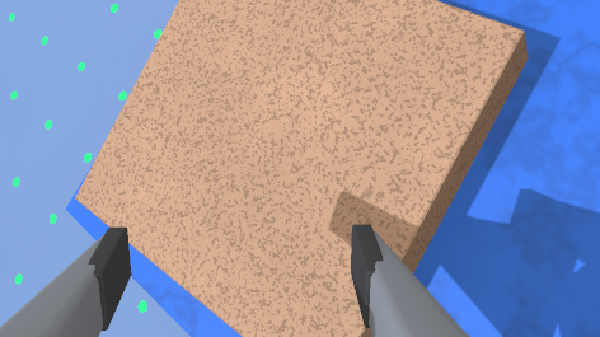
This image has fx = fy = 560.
How far across, left or right, is the box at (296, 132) from the jaws?
0.022 metres to the right
What is the separation between the fingertips and the spot at (0, 111)?
0.325 metres
The box: still ahead of the fingertips after they advance 0.04 metres in the direction they face?
yep
how far is the box off the gripper line vertically in the hand cam
0.005 metres up
